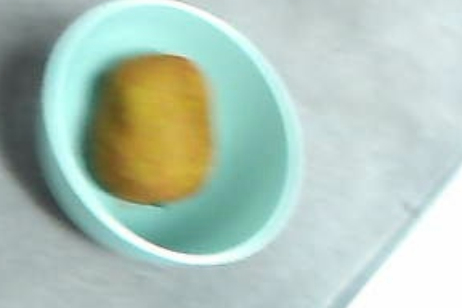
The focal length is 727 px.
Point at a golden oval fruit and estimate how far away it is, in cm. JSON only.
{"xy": [153, 127], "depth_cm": 31.6}
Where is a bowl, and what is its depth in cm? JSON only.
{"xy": [265, 166], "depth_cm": 33.6}
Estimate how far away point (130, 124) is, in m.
0.316
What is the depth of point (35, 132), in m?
0.335
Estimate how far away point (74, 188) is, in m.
0.282
